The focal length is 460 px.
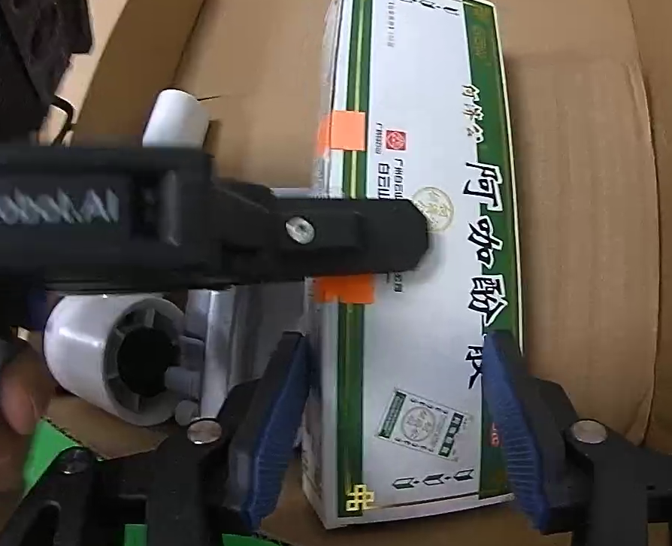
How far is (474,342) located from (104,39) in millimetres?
251

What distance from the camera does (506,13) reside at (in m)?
0.179

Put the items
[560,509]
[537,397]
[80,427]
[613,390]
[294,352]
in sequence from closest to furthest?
[560,509], [537,397], [294,352], [613,390], [80,427]

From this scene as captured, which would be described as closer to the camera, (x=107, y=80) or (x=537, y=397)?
(x=537, y=397)

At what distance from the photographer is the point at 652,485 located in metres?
0.062

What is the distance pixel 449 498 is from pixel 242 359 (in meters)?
0.100

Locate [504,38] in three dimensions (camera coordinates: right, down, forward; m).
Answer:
(0.073, -0.104, 0.177)

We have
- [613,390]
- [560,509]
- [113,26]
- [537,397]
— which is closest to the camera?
[560,509]

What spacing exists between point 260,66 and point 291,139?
5.7cm

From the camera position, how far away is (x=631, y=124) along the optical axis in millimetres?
149

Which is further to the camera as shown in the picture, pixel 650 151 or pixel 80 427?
pixel 80 427

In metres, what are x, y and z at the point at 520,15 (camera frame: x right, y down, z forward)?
(0.083, -0.117, 0.176)

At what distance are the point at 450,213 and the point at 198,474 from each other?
0.305ft

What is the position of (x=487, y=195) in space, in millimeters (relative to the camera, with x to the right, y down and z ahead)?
(44, -22, 129)

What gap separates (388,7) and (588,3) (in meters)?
0.110

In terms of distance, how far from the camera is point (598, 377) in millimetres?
142

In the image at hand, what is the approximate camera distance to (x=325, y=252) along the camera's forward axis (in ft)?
0.326

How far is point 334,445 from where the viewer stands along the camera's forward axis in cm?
11.5

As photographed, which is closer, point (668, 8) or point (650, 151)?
point (668, 8)

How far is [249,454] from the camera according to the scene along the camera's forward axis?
0.078 m

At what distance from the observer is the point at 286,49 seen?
229mm

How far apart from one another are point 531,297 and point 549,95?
8.4 cm

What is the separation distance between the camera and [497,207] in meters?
0.130
